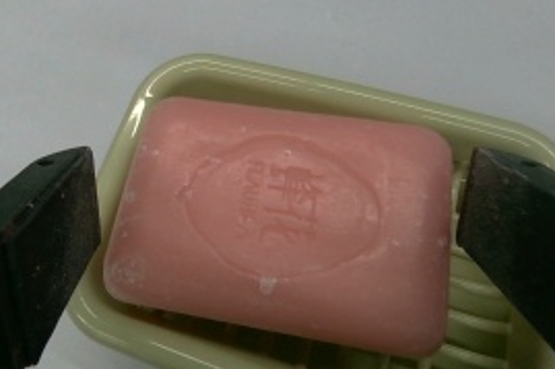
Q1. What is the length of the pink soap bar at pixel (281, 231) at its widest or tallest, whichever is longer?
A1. Roughly 76 millimeters

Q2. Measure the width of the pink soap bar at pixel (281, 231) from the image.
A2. Roughly 51 millimeters

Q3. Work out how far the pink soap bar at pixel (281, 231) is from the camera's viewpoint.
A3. Roughly 101 millimeters

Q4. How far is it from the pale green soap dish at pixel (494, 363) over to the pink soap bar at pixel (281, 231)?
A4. Roughly 63 millimeters

